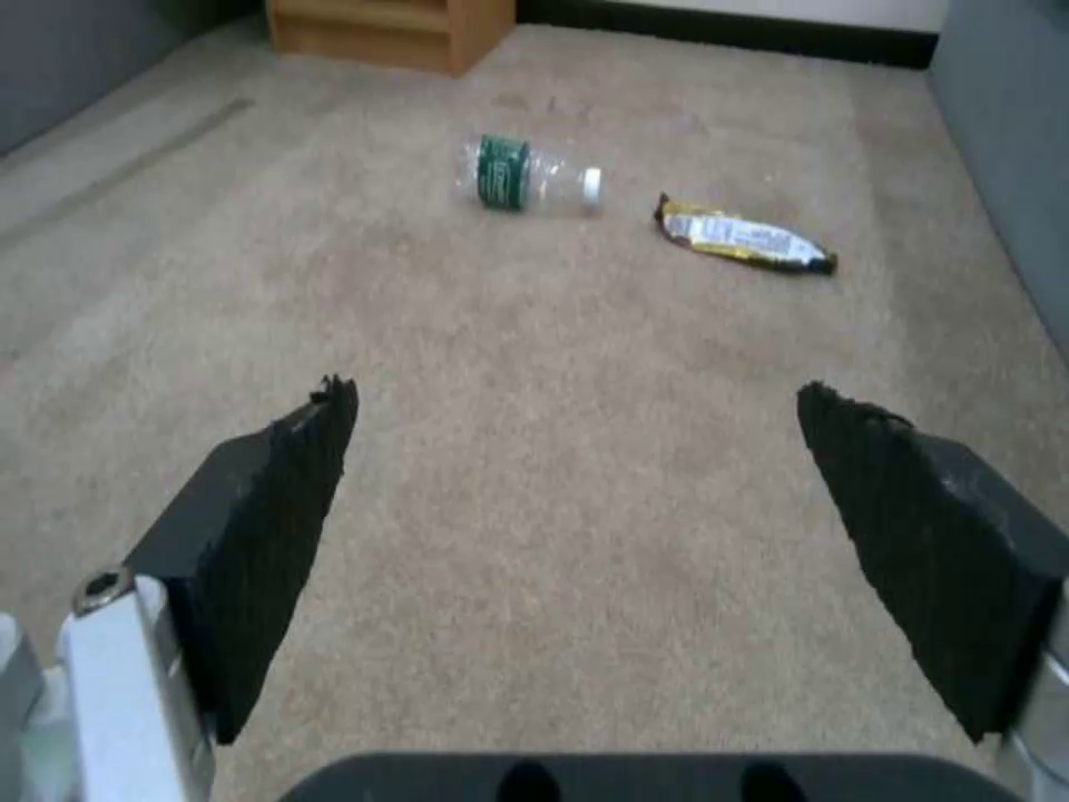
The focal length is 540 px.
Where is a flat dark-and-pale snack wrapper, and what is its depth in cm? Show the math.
Location: (744, 235)
Edge pixels: (655, 215), (836, 267)
Size in pixels = sqrt((836 - 655)**2 + (267 - 215)**2) = 188 px
Physical size ~ 19.9 cm
Depth = focal length * physical size / size in pixels = 540 * 19.9 / 188 = 57.2 cm
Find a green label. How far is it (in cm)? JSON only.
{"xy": [502, 173], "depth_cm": 64.3}
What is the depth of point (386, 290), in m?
0.563
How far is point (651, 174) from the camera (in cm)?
73.8
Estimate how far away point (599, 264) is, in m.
0.595
